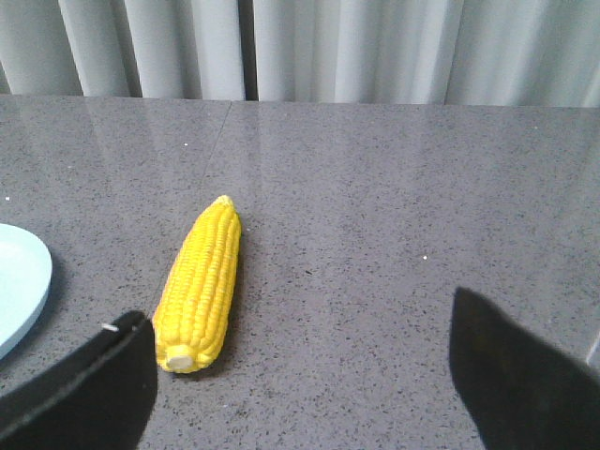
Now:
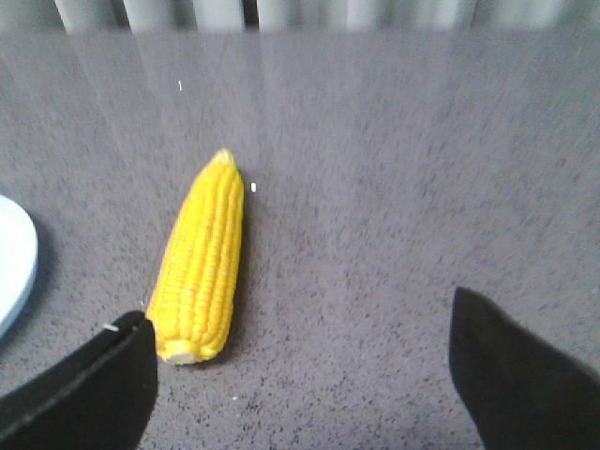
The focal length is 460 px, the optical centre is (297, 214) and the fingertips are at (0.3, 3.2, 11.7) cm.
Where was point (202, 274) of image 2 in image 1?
[202, 289]
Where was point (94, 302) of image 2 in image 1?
[99, 322]
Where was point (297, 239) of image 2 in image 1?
[286, 273]
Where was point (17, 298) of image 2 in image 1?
[28, 317]
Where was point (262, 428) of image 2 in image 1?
[250, 432]
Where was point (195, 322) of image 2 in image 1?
[195, 327]
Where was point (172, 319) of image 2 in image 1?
[175, 324]
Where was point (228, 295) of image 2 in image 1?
[224, 311]
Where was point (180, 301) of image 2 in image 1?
[182, 309]
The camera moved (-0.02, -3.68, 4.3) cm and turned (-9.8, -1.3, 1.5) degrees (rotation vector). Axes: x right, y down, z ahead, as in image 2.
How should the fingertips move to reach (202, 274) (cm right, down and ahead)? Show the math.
Same point in image 1: (202, 289)
Lens distortion: small
Without the rotation = (202, 289) rotated by (9.8, 1.3, -1.5) degrees = (215, 212)
Shift in y = 212 − 274 = -62 px
Pixels from centre = 212 − 214 = -2 px
Depth = (focal length × move down − pixels from centre × move ahead) / shift = (460 × (-3.68) − (-2) × 4.3) / (-62) = (-1692.8 − (-8.6)) / (-62) = -1684.2 / (-62) = 27.2 cm
Right of the camera = (x − centre x) × depth / focal length = (202 − 297) × 27.2 / 460 = -5.6 cm
Down from the camera = (y − centre y) × depth / focal length = (274 − 214) × 27.2 / 460 = 3.5 cm
Offset = (right, down, depth) − fingertips = (-5.6, 3.5, 27.2) − (0.3, 3.2, 11.7) = (-5.9, 0.3, 15.5) cm
Would the fingertips close on that exact spot? no
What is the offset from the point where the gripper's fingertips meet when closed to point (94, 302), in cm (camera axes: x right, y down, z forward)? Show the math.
Same point in image 1: (99, 322)
Lens distortion: small
Without the rotation = (99, 322) rotated by (9.8, 1.3, -1.5) degrees = (118, 246)
Shift in y = 246 − 302 = -56 px
Pixels from centre = 246 − 214 = 32 px
Depth = (focal length × move down − pixels from centre × move ahead) / shift = (460 × (-3.68) − 32 × 4.3) / (-56) = (-1692.8 − 137.6) / (-56) = -1830.4 / (-56) = 32.7 cm
Right of the camera = (x − centre x) × depth / focal length = (94 − 297) × 32.7 / 460 = -14.4 cm
Down from the camera = (y − centre y) × depth / focal length = (302 − 214) × 32.7 / 460 = 6.3 cm
Offset = (right, down, depth) − fingertips = (-14.4, 6.3, 32.7) − (0.3, 3.2, 11.7) = (-14.7, 3.1, 21.0) cm
Would the fingertips close on that exact spot? no
